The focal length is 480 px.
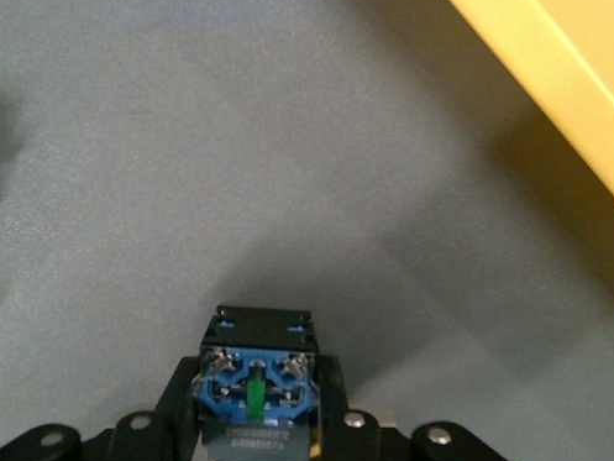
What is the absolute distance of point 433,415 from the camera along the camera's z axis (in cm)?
17.6

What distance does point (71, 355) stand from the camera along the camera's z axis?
16.1 cm

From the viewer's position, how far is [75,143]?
5.70 inches

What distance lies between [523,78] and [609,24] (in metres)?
0.05

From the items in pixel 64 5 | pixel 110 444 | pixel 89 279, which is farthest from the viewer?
pixel 89 279

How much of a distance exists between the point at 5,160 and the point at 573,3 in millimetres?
179

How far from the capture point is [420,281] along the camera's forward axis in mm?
163

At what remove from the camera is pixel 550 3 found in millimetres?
141

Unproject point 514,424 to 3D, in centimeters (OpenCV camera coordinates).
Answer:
(7.6, 7.1, 17.9)

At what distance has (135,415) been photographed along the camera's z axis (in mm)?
121

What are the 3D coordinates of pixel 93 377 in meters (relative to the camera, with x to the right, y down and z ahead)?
(-0.075, 0.052, 0.164)

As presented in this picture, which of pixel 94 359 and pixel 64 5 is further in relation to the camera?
pixel 94 359

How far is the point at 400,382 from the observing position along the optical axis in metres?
0.17

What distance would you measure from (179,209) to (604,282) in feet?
0.47

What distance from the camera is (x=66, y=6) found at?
0.443ft

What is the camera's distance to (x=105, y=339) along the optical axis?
0.16 m

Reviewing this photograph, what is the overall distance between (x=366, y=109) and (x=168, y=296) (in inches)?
3.48

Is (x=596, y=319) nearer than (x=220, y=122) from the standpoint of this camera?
No

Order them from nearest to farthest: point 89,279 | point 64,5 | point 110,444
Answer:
point 110,444 < point 64,5 < point 89,279

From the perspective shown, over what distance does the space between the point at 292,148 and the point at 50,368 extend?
0.372 feet

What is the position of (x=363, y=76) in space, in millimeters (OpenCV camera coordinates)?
(17, -47, 145)

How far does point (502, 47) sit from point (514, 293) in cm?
8.6

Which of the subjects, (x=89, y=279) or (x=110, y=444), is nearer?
(x=110, y=444)
